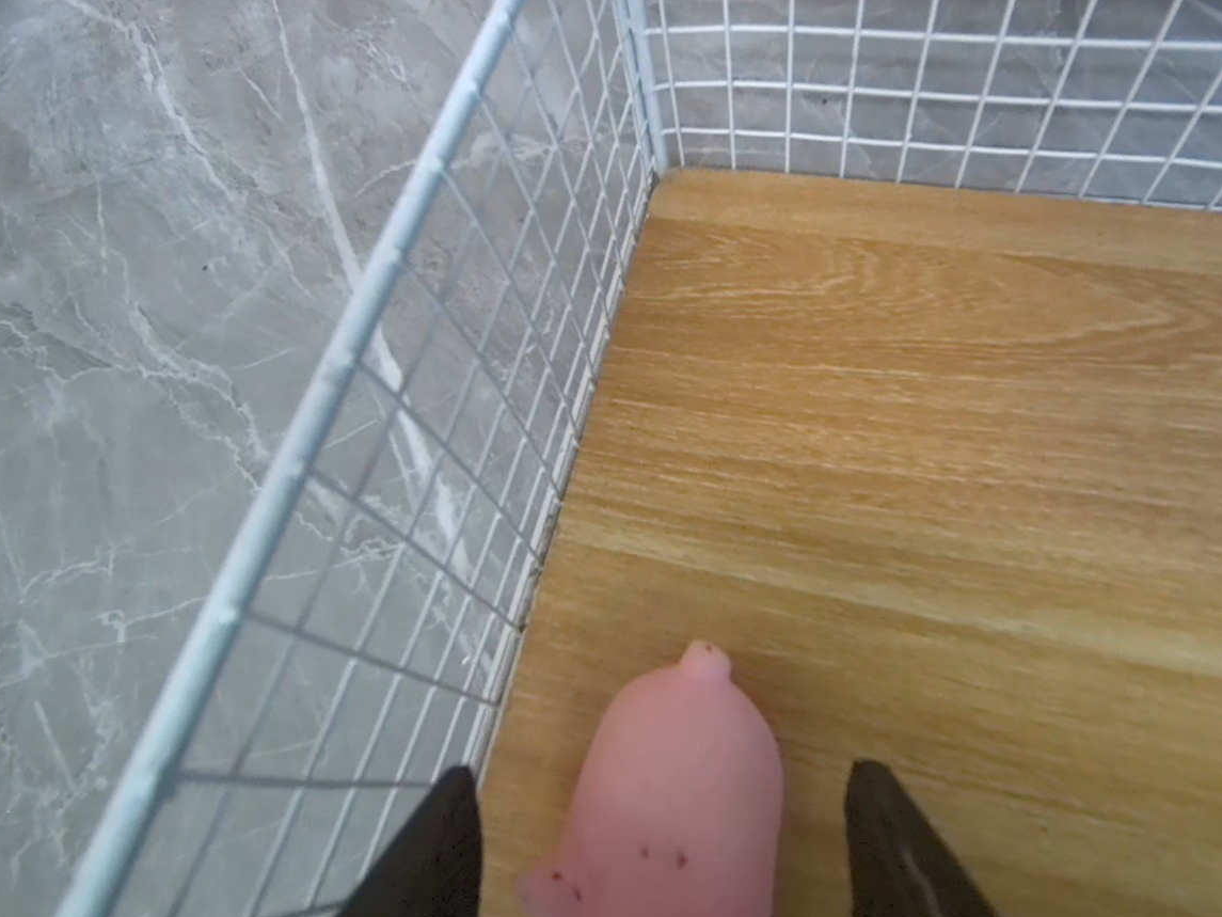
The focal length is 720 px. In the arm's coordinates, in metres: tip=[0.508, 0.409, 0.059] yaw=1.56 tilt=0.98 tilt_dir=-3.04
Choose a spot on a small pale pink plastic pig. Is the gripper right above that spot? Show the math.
Small pale pink plastic pig: pixel (649, 900)
Going straight down, the gripper lands at: (656, 798)
Gap right in the picture ~ -0.001 m
Gap up in the picture ~ -0.011 m
Picture right, in the arm's axes = (cos(yaw), sin(yaw)) = (cos(1.56), sin(1.56)) = (0.011, 1.000)
Picture up, in the arm's axes = (-sin(yaw), cos(yaw)) = (-1.000, 0.011)
Move = gap right * picture right + gap up * picture up = -0.001 * (0.011, 1.000) + (-0.011) * (-1.000, 0.011) = (0.011, -0.001) m
Target = tip + move = (0.508, 0.409) + (0.011, -0.001) = (0.519, 0.408) m
Length of the move = sqrt(0.011**2 + (-0.001)**2) = 0.011 m
Lined up (within 0.02 m)? 0.011 < 0.02, so yes
